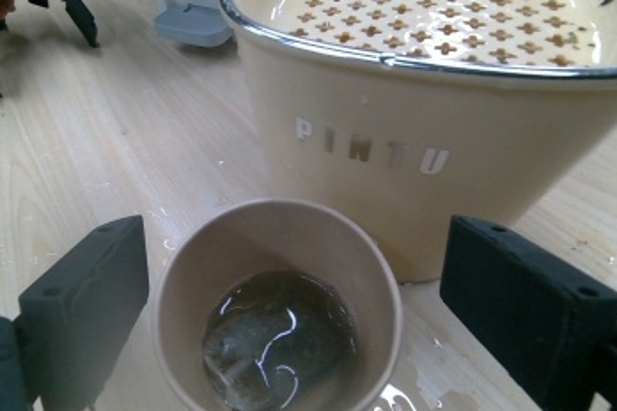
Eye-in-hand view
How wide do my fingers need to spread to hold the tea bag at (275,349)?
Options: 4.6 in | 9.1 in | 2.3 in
2.3 in
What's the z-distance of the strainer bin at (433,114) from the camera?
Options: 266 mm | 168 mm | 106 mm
106 mm
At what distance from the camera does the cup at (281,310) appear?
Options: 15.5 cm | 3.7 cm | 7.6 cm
15.5 cm
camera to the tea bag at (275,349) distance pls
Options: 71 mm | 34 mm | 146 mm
146 mm
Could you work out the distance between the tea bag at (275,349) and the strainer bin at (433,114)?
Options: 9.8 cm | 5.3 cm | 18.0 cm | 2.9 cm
9.8 cm
